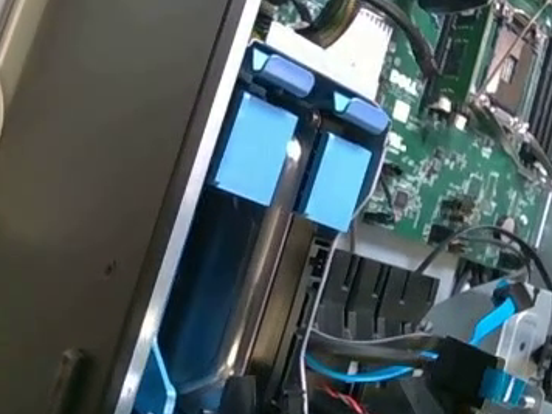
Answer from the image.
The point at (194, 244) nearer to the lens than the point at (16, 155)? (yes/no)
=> Yes
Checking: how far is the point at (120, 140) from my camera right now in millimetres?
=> Roughly 164 mm
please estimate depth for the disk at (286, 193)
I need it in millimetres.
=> Roughly 179 mm
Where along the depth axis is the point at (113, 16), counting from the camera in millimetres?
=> Roughly 197 mm
